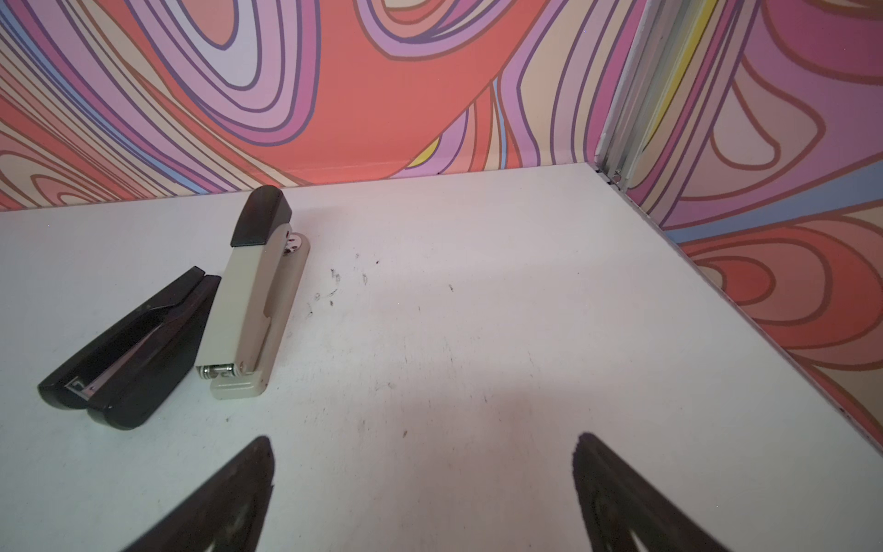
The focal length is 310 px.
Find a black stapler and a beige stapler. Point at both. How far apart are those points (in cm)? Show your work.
Black stapler: at (124, 372), depth ≈ 18.3 cm
Beige stapler: at (249, 313), depth ≈ 20.2 cm
Gap in the image plane ≈ 7.1 cm
Depth gap = 20.2 - 18.3 = 1.9 cm
Distance = √(gap in the image plane² + depth gap²) = √(7.1² + 1.9²) = 7.3 cm
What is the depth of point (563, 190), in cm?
36.1
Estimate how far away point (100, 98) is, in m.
0.35
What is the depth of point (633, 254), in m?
0.28
